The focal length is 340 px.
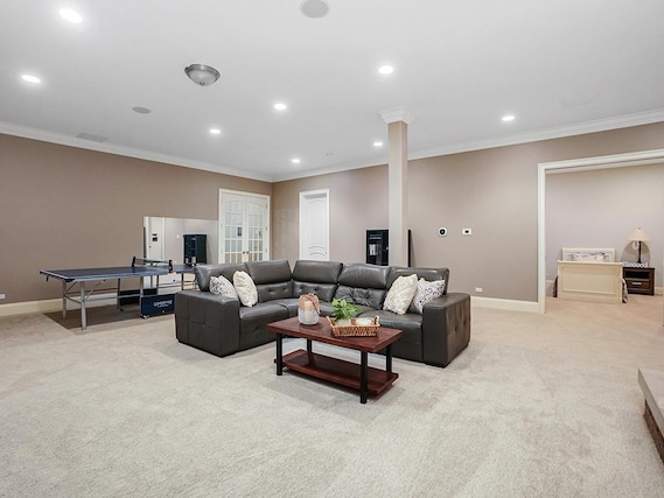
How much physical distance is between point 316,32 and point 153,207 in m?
5.18

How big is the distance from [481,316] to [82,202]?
6825 mm

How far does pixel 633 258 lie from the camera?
25.4 ft

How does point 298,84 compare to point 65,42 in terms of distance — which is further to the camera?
point 298,84

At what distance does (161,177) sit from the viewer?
22.0ft

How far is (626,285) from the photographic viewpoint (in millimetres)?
7263

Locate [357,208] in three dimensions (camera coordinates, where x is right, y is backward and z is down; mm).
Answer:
(560, -7428, -902)

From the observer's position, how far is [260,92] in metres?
3.94

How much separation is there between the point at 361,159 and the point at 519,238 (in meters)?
3.43

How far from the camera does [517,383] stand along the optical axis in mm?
2815

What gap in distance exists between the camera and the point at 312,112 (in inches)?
180

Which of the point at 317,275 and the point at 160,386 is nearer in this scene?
the point at 160,386

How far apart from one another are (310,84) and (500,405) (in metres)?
3.53

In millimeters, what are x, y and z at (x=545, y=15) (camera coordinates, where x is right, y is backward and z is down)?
(1633, -2605, -1788)

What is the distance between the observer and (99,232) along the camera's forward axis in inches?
231

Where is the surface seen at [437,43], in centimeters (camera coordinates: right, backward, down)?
(92, -297, -180)

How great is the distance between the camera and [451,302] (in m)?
3.27

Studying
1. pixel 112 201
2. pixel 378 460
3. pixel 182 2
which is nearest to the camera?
pixel 378 460

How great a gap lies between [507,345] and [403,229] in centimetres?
185

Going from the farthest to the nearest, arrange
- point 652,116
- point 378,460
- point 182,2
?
point 652,116
point 182,2
point 378,460

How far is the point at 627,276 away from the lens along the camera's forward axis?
24.4 ft

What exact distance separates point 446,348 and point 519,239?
3380mm

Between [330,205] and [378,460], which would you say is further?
[330,205]
